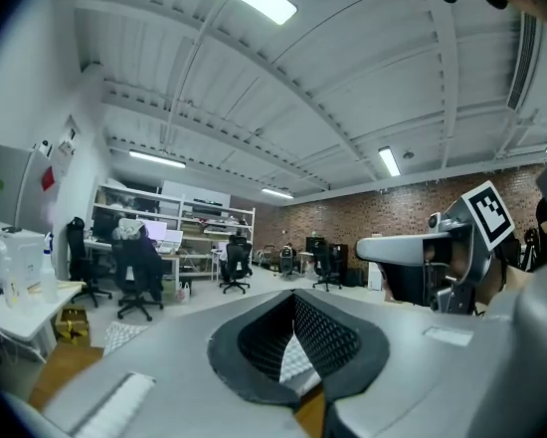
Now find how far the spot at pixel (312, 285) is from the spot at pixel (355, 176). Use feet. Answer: 9.9
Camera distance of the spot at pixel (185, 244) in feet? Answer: 11.6
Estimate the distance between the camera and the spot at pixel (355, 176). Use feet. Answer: 11.7
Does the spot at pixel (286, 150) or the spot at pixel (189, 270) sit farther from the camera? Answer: spot at pixel (189, 270)
